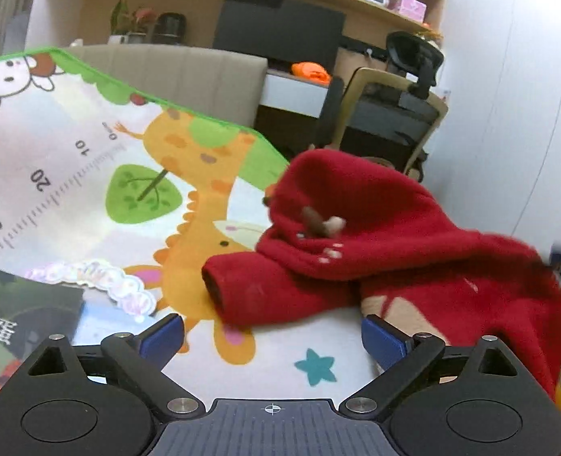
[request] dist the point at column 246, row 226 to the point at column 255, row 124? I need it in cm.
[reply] 99.5 centimetres
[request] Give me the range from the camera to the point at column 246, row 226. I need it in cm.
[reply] 49.6 centimetres
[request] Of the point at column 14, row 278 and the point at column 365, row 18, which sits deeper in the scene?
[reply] the point at column 365, row 18
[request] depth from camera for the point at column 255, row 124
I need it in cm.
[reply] 136.2 centimetres
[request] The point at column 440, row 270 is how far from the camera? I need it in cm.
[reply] 27.7 centimetres
